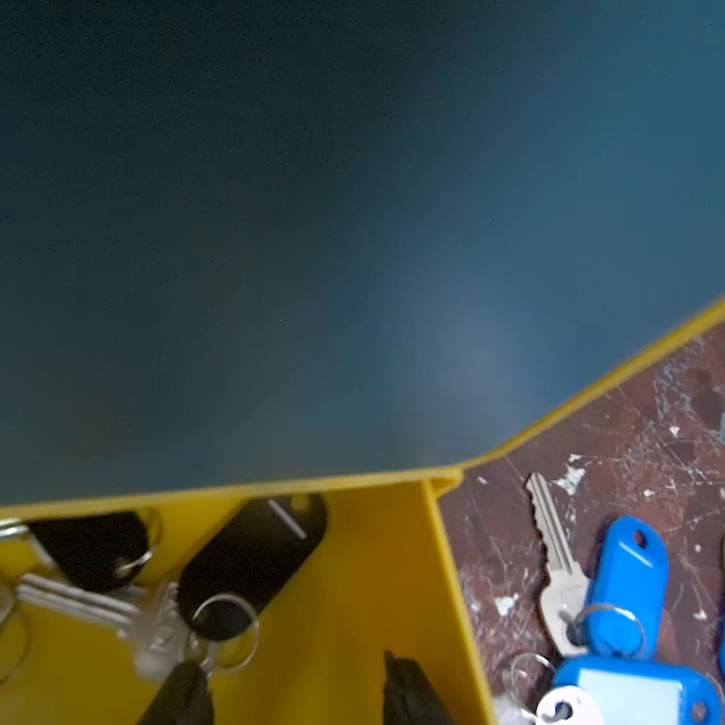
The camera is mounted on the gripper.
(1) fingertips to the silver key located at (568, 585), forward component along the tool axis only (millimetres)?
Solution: Roughly 51 millimeters.
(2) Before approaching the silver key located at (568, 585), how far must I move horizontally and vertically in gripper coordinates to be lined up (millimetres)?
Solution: Right by 86 millimeters; down by 28 millimeters.
